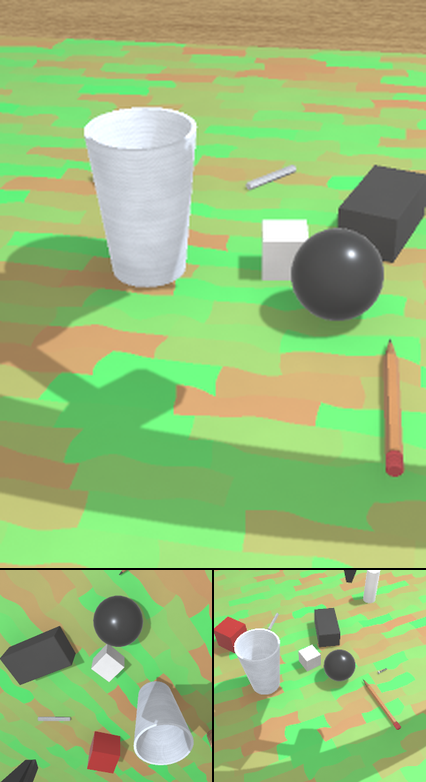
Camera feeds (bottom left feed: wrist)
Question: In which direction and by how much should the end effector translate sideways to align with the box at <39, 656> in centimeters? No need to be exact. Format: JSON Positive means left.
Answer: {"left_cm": 11}

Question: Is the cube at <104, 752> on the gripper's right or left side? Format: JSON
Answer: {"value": "left"}

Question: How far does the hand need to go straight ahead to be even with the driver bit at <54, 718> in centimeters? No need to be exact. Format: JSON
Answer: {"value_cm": 24}

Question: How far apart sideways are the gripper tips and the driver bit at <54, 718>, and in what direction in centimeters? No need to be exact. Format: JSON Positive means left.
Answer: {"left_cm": 12}

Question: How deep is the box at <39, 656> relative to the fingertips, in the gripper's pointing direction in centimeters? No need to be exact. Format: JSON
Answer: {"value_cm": 20}

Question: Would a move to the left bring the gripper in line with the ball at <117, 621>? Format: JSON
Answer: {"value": true}

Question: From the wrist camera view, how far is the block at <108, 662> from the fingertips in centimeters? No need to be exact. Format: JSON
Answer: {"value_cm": 22}

